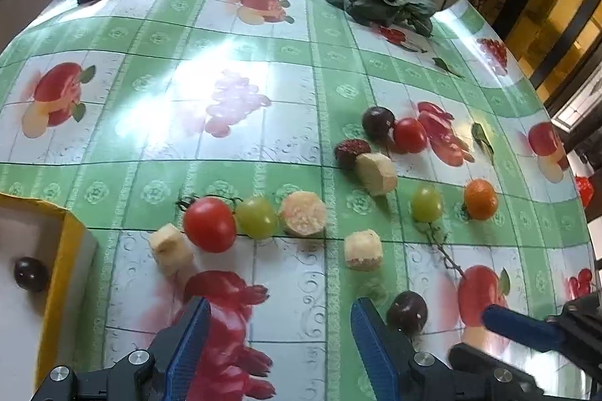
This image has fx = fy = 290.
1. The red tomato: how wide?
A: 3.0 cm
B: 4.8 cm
A: 3.0 cm
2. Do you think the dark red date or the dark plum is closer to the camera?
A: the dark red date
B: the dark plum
B: the dark plum
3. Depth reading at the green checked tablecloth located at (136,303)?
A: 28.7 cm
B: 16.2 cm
B: 16.2 cm
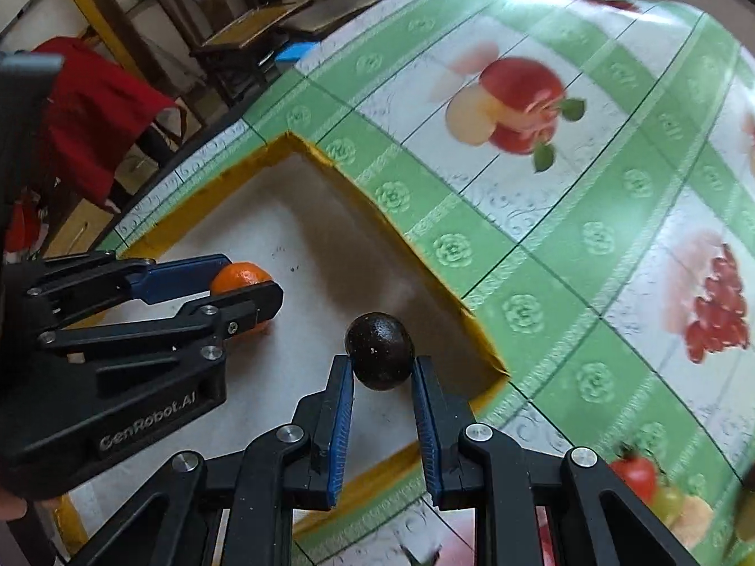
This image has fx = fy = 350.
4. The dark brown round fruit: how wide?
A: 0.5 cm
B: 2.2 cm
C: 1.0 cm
B: 2.2 cm
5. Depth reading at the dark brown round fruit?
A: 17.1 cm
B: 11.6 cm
B: 11.6 cm
